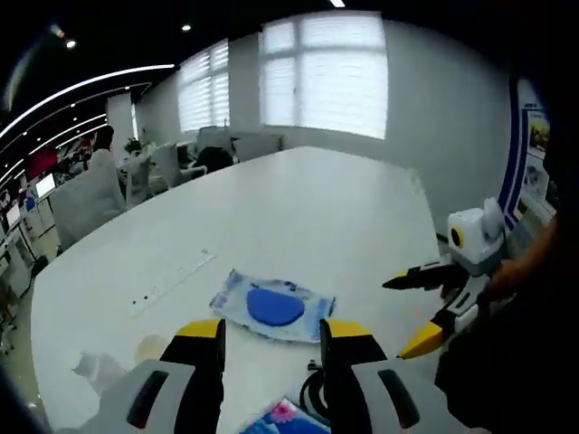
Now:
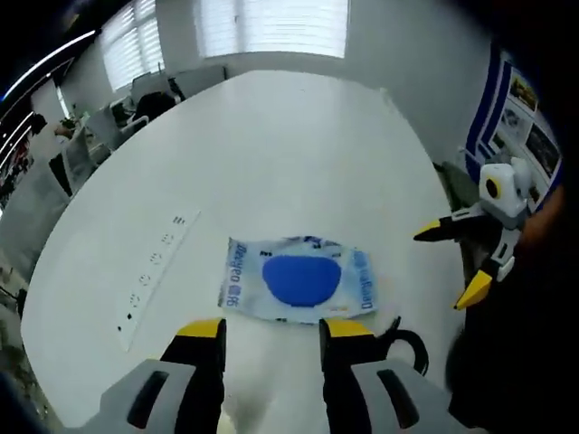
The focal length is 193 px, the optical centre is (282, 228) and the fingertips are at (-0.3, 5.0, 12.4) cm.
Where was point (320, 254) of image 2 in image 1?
[293, 295]
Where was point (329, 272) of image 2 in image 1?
[294, 307]
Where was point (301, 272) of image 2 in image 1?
[274, 303]
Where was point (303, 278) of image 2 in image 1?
[274, 307]
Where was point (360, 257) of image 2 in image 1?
[324, 303]
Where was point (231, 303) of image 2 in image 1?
[217, 306]
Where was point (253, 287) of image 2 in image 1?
[236, 302]
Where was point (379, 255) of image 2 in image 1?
[346, 298]
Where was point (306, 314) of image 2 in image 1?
[266, 329]
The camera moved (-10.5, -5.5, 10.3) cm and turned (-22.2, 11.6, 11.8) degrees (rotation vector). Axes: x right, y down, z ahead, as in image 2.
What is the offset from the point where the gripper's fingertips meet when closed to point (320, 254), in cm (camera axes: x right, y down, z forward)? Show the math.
Match in image 1: (293, 295)
Lens distortion: small
Corrected for the turn = (293, 295) rotated by (22.2, -11.6, -11.8) degrees = (259, 219)
Parallax in x = 259 - 320 = -61 px
Pixels from centre = 259 - 282 = -23 px
Depth = (focal length × move right - pixels from centre × move ahead) / parallax = (193 × (-10.5) - (-23) × 10.3) / (-61) = (-2026.5 - (-236.9)) / (-61) = -1789.6 / (-61) = 29.3 cm
Right of the camera ≈ 5.9 cm
Down from the camera ≈ 4.1 cm
From the fingertips = (right, down, depth) - fingertips = (5.9, 4.1, 29.3) - (-0.3, 5.0, 12.4) = (6.2, -0.9, 16.9) cm
Is that point where the fingertips would close? no
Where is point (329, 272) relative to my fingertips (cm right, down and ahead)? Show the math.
Match in image 1: (294, 307)
Lens distortion: small
Corrected for the turn = (294, 307) rotated by (22.2, -11.6, -11.8) degrees = (262, 229)
Parallax in x = 262 - 329 = -67 px
Pixels from centre = 262 - 282 = -20 px
Depth = (focal length × move right - pixels from centre × move ahead) / parallax = (193 × (-10.5) - (-20) × 10.3) / (-67) = (-2026.5 - (-206)) / (-67) = -1820.5 / (-67) = 27.2 cm
Right of the camera ≈ 6.9 cm
Down from the camera ≈ 6.5 cm
From the fingertips = (right, down, depth) - fingertips = (6.9, 6.5, 27.2) - (-0.3, 5.0, 12.4) = (7.2, 1.5, 14.8) cm
Is that point where the fingertips would close? no
